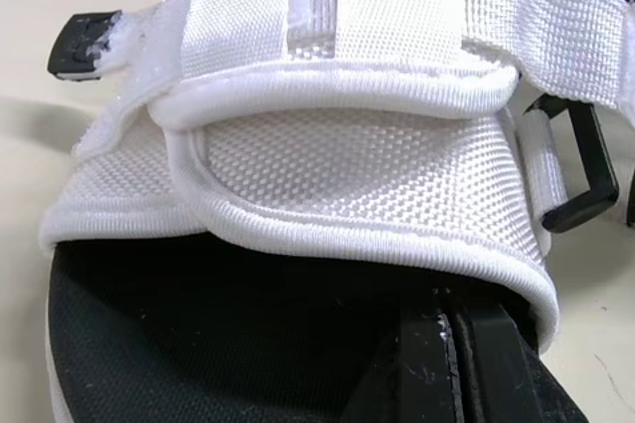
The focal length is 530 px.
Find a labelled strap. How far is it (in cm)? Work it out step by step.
Pixel: (400, 2)
Edge pixels: (338, 0), (462, 4)
Apparent size = √((462 − 338)² + (4 − 0)²) = 124 px
Physical size ≈ 2.1 cm
Distance = focal length × physical size ÷ apparent size = 530 × 2.1 ÷ 124 = 9.0 cm
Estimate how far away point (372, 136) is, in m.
0.082
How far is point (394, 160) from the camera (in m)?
0.081
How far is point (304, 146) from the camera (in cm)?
8.1
